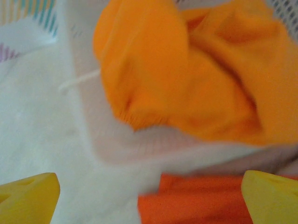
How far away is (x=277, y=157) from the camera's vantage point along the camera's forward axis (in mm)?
276

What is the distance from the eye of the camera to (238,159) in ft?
0.942

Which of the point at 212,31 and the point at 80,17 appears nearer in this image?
the point at 212,31

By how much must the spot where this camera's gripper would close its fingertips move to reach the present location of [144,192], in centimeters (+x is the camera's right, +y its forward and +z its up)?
(-0.4, 21.3, -9.9)

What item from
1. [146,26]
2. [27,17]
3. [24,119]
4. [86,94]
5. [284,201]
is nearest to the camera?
[284,201]

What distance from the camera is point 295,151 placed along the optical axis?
277 mm

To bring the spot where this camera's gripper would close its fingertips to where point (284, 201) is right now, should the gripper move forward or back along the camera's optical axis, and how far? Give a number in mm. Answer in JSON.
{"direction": "back", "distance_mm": 28}

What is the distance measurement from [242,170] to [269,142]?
15.6 centimetres

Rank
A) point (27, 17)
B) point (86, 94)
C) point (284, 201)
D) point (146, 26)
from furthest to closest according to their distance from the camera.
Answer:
point (27, 17), point (86, 94), point (146, 26), point (284, 201)

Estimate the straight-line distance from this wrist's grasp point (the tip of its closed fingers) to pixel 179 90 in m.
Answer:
0.084

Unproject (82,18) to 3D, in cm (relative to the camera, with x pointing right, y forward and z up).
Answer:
(-9.5, 26.9, 14.0)

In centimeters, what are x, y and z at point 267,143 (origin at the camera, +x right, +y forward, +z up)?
(9.9, 14.8, -2.5)

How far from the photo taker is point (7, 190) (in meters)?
0.073

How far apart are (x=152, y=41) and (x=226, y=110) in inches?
3.23

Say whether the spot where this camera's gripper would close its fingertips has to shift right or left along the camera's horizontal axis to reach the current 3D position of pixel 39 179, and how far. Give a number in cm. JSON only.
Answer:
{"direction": "left", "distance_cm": 4.9}

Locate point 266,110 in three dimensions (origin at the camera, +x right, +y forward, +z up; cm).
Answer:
(8.9, 13.5, 0.2)

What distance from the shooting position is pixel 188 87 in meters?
0.148

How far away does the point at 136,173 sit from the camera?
0.311 metres

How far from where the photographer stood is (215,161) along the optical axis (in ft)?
0.979

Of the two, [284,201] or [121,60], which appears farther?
[121,60]

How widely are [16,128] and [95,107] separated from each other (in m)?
0.211

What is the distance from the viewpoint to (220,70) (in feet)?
0.465

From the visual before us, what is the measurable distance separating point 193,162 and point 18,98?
0.350 m

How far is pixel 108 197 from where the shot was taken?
0.312 metres

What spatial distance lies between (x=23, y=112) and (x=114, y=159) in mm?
243

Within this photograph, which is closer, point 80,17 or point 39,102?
point 80,17

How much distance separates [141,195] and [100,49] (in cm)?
22.1
